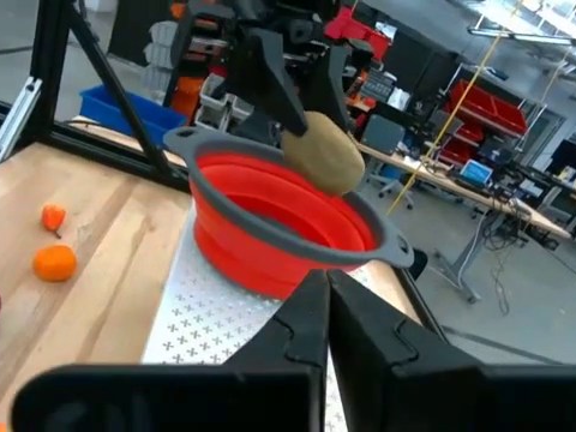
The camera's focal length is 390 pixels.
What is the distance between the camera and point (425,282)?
2.742m.
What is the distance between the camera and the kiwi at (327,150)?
0.286m.
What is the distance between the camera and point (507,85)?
4.815m.
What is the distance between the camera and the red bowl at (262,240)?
0.268m.
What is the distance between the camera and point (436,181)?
2.376m.
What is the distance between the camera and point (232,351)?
0.264m.
